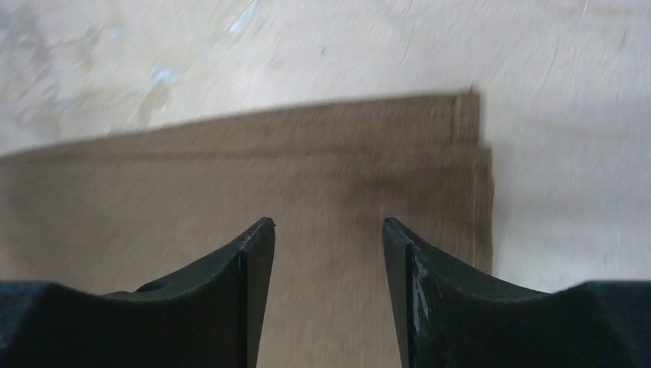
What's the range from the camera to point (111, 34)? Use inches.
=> Point (111, 34) sits about 8.6in away.
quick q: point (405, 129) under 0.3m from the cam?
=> Yes.
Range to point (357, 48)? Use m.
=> Its depth is about 0.160m.
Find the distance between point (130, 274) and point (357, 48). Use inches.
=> I'd say 9.5in.
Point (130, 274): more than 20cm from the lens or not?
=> Yes.
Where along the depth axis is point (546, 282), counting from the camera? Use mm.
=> About 148mm from the camera.
